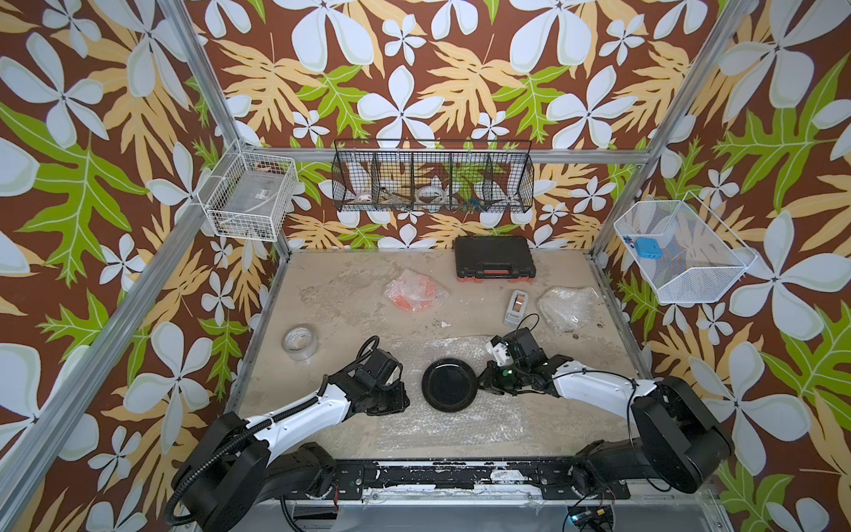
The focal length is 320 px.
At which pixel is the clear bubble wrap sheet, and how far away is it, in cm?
(411, 290), 105.3 cm
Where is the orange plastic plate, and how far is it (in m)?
(415, 294), 1.038 m
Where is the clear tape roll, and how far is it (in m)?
(300, 343), 0.983 m
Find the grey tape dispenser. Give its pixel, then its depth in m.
(516, 308), 1.020 m
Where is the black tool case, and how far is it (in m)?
(478, 258), 1.176 m
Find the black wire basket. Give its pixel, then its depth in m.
(375, 175), 0.981 m
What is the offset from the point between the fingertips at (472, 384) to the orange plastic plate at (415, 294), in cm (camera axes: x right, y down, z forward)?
-15.8, -23.6, 16.8
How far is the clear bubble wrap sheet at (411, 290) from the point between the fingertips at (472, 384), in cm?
35.2
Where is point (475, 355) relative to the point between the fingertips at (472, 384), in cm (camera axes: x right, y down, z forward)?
2.0, -5.9, 7.6
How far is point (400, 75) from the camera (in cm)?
79.5
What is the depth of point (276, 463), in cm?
55.5
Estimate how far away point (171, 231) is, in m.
0.694
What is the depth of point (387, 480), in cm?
76.2
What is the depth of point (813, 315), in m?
0.554
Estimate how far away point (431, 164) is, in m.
0.952
